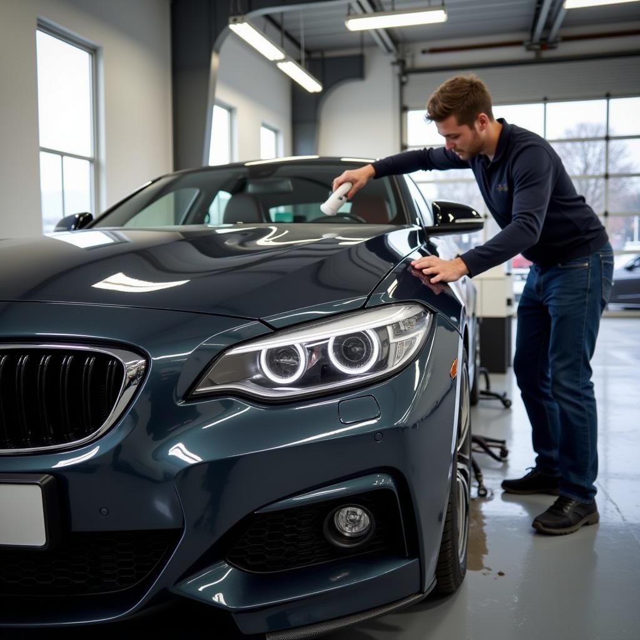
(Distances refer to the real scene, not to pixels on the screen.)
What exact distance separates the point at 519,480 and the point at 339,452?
1.61 m

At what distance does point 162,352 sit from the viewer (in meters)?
1.03

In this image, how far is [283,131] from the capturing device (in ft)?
41.7

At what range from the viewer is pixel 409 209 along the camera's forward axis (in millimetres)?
2129

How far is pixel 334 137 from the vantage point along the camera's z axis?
13.1m

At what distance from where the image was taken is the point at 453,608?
4.99 ft

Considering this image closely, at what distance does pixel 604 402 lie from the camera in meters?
4.16

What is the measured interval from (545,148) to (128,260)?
1.24 meters

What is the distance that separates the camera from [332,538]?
109 centimetres

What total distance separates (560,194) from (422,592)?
4.35 feet

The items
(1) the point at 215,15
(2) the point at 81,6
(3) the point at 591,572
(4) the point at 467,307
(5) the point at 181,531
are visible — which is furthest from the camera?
(1) the point at 215,15

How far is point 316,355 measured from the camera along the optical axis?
43.0 inches

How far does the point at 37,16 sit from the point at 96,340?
21.3 feet

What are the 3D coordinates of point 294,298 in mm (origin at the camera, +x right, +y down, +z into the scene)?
(-41, -35, 1142)

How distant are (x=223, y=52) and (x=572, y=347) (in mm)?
9368

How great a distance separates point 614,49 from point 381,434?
498 inches

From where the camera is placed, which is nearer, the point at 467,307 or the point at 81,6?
the point at 467,307

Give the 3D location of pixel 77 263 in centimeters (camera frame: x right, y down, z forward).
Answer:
(-45, -11, 130)

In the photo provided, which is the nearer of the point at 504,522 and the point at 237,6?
the point at 504,522

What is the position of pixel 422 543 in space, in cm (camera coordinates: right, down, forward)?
(17, 36, 112)

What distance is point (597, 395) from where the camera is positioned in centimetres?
439

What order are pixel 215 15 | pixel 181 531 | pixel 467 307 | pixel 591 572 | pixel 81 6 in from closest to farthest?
pixel 181 531
pixel 591 572
pixel 467 307
pixel 81 6
pixel 215 15

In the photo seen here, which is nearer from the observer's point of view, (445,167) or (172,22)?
(445,167)
